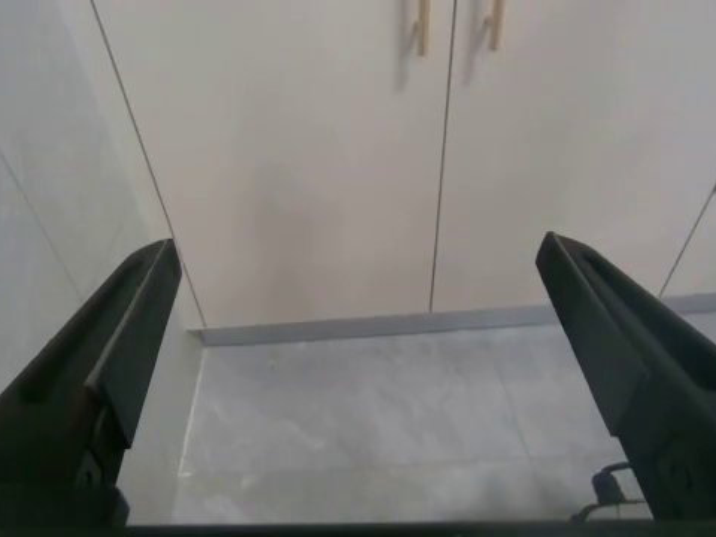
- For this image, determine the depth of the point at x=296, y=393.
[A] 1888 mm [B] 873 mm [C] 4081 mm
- [B]
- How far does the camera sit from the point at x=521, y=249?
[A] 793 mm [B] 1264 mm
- [A]
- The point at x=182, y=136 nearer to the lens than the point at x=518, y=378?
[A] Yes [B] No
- [A]
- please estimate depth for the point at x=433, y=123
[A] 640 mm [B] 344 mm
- [A]
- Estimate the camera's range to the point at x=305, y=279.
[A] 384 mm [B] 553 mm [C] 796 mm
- [C]
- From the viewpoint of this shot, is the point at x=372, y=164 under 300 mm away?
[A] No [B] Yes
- [A]
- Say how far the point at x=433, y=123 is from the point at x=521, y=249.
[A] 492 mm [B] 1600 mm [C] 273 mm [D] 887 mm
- [C]
